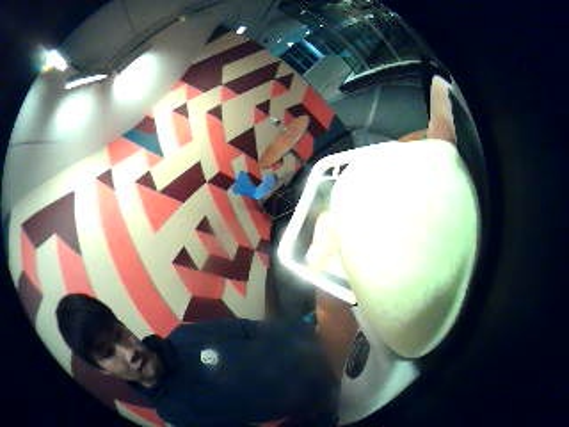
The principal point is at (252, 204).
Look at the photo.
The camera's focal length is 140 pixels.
**What's the depth of the spot at pixel [168, 257] in this frame (centimeters)? Leave out the unit.**
107

**Depth of the spot at pixel [210, 207] from the viewer (centimeters)? Leave out the unit.**
183

**quick q: the spot at pixel [207, 128] under 80 centimetres from the cam? True or false?**
false

**how far past the spot at pixel [132, 223] is the spot at pixel [184, 139], depth-wise
I need it in centimeters. Leave out the unit.**
82

**What's the z-distance of the spot at pixel [159, 221] from the camera (centimeters)? Leave out the unit.**
122

